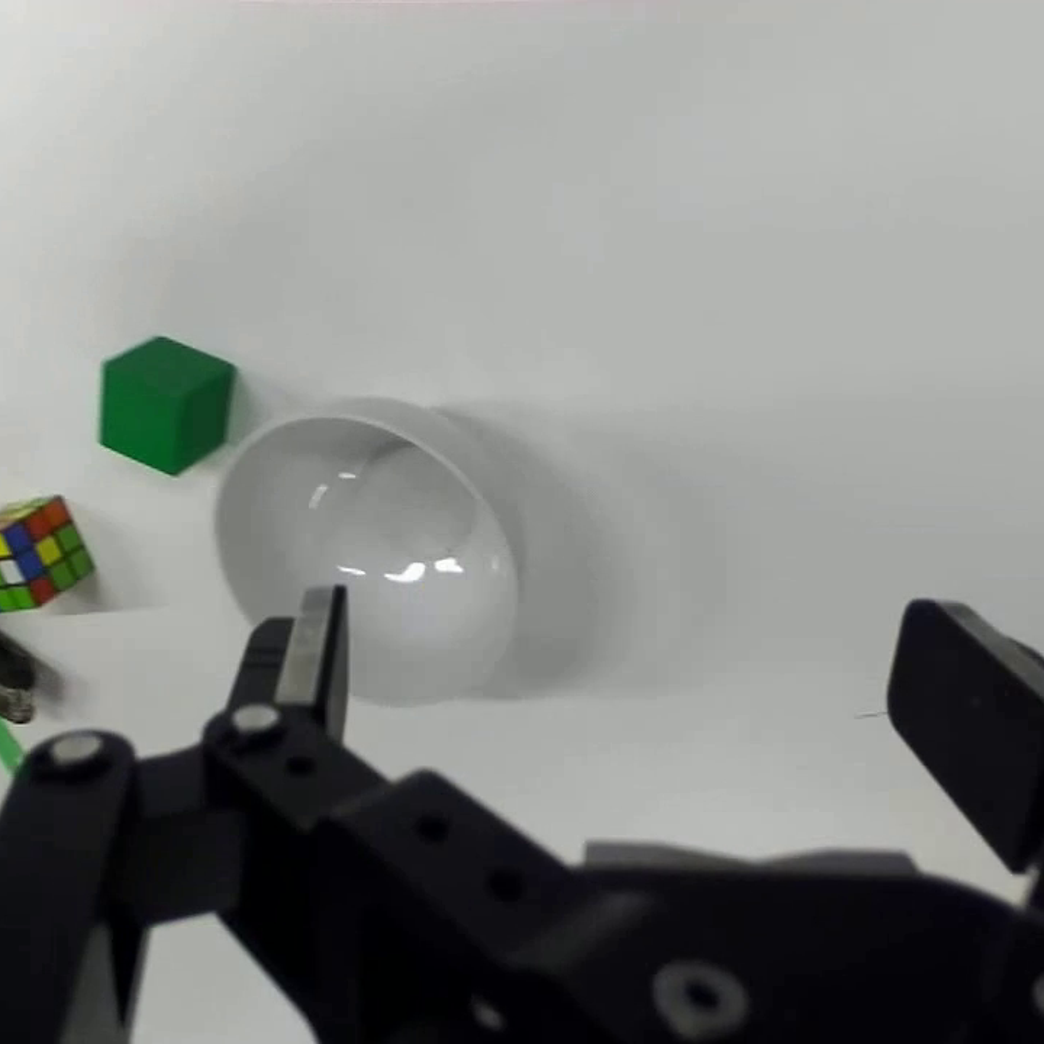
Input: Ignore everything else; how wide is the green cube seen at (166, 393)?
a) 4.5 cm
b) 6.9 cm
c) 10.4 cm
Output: b
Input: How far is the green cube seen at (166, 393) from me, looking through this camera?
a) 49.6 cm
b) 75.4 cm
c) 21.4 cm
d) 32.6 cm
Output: a
